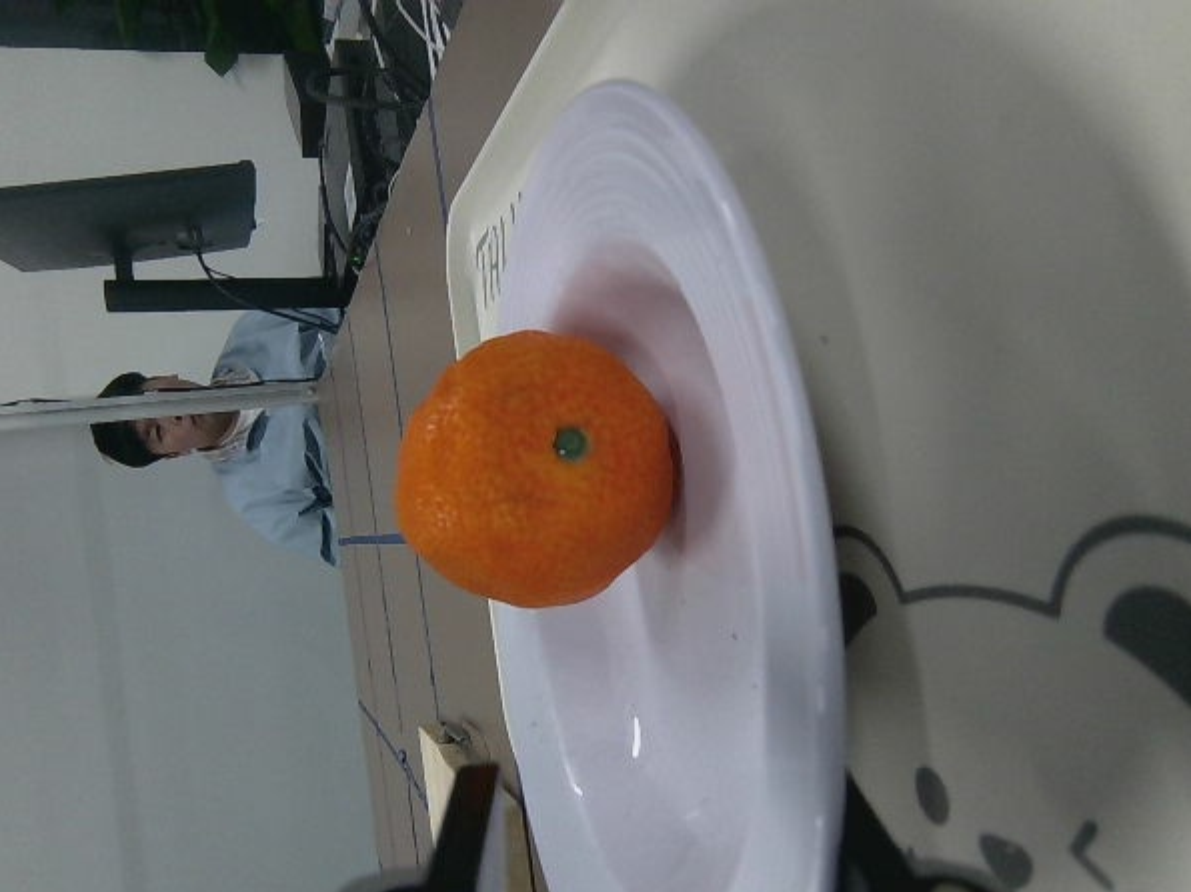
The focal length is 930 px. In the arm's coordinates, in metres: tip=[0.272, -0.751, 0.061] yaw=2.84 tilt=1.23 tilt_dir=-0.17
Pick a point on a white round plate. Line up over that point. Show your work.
White round plate: pixel (675, 701)
Spot straight below the gripper: (909, 761)
Gap right in the image ≈ -0.079 m
Gap up in the image ≈ -0.020 m (measured parallel to the ground, though from here the point appears above the landing spot)
Image right, in the arm's axes = (cos(yaw), sin(yaw)) = (cos(2.84), sin(2.84)) = (-0.955, 0.297)
Image up, in the arm's axes = (-sin(yaw), cos(yaw)) = (-0.297, -0.955)
Move = gap right × image right + gap up × image up = -0.079 × (-0.955, 0.297) + (-0.020) × (-0.297, -0.955) = (0.081, -0.004) m
New position = tip + move = (0.272, -0.751) + (0.081, -0.004) = (0.353, -0.755) m
Length of the move = √(0.081² + (-0.004)²) = 0.081 m
Lined up before the move (within 0.02 m)? 0.081 ≥ 0.02, so no
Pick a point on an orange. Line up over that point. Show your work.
Orange: pixel (537, 469)
Spot straight below the gripper: (909, 761)
Gap right in the image ≈ -0.066 m
Gap up in the image ≈ 0.050 m
Image right, in the arm's axes = (cos(yaw), sin(yaw)) = (cos(2.84), sin(2.84)) = (-0.955, 0.297)
Image up, in the arm's axes = (-sin(yaw), cos(yaw)) = (-0.297, -0.955)
Move = gap right × image right + gap up × image up = -0.066 × (-0.955, 0.297) + 0.050 × (-0.297, -0.955) = (0.048, -0.067) m
New position = tip + move = (0.272, -0.751) + (0.048, -0.067) = (0.320, -0.818) m
Length of the move = √(0.048² + (-0.067)²) = 0.082 m
Lined up before the move (within 0.02 m)? 0.082 ≥ 0.02, so no
